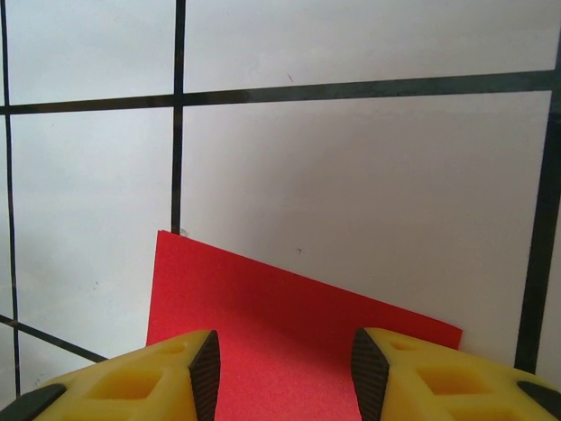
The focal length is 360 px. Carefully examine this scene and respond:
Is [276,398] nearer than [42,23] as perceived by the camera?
Yes

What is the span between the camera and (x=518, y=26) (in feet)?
0.240

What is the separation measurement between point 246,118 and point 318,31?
30 mm

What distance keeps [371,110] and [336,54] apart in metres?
0.017

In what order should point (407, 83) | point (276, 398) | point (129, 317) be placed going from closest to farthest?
1. point (407, 83)
2. point (276, 398)
3. point (129, 317)

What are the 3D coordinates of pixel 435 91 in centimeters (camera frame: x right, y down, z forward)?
(3.5, -2.7, 8.1)

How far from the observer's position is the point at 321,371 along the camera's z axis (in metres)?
0.098

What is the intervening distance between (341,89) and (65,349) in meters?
0.154

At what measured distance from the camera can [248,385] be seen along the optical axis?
11.0 cm

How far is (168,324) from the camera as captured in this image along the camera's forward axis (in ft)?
0.404

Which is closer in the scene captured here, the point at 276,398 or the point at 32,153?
the point at 276,398

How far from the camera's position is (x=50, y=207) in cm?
14.8

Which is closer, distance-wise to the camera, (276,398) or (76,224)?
(276,398)

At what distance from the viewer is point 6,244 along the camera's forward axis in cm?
16.6

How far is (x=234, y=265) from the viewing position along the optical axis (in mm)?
109

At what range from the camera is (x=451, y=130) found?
0.080 m

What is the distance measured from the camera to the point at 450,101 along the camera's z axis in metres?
0.080

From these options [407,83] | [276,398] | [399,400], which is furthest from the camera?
[276,398]

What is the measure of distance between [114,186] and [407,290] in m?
0.106

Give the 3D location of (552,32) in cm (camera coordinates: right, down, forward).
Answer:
(5.4, -3.5, 7.1)

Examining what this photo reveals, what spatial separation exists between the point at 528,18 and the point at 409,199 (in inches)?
1.70

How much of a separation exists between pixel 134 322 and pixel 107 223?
3.8 centimetres

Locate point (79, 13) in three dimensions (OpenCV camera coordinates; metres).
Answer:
(-0.074, -0.073, 0.132)
